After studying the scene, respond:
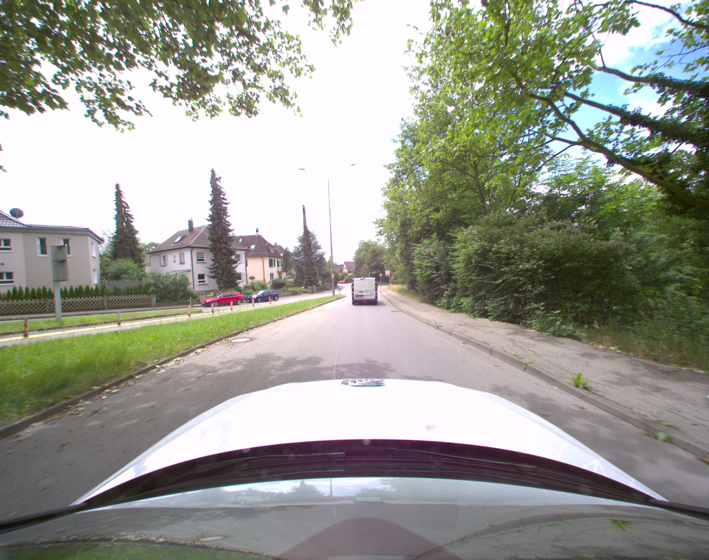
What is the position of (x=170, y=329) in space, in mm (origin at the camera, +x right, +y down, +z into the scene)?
(-5690, 1516, 7962)

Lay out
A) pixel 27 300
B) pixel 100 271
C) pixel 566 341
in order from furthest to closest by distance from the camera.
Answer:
pixel 100 271 → pixel 27 300 → pixel 566 341

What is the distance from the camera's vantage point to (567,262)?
6.60 meters

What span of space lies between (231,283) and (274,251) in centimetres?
2456

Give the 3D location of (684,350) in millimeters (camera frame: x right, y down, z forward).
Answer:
(5172, 1134, 4223)

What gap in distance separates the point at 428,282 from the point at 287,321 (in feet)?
32.6

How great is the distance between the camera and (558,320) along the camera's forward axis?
6961 mm

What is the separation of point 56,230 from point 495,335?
3656cm

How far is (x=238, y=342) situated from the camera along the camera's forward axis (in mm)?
6790

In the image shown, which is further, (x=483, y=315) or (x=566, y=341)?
(x=483, y=315)

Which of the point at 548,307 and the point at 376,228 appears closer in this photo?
the point at 548,307

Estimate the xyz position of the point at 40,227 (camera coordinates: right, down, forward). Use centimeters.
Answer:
(-2864, -454, 2380)

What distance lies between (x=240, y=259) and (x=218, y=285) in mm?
7428

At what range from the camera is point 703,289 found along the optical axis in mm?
5929

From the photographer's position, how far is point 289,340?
686 centimetres

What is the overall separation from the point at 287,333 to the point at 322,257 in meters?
60.3

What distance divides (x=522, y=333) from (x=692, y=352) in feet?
9.01

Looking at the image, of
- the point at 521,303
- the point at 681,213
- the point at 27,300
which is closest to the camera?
the point at 681,213

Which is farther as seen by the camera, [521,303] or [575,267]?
[521,303]

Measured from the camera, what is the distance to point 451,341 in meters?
6.62

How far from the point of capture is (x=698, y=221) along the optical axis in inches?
230

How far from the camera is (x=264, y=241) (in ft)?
183

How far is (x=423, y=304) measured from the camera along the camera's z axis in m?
16.7
